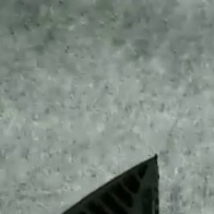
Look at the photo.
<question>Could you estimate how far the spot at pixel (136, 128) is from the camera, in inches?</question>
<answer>7.2</answer>
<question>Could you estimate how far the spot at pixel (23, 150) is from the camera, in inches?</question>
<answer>7.7</answer>
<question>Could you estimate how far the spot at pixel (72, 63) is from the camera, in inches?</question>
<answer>7.1</answer>
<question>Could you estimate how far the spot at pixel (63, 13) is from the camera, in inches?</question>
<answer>7.0</answer>
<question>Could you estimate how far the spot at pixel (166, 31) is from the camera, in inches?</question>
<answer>6.7</answer>
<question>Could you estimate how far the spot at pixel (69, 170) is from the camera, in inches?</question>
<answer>7.6</answer>
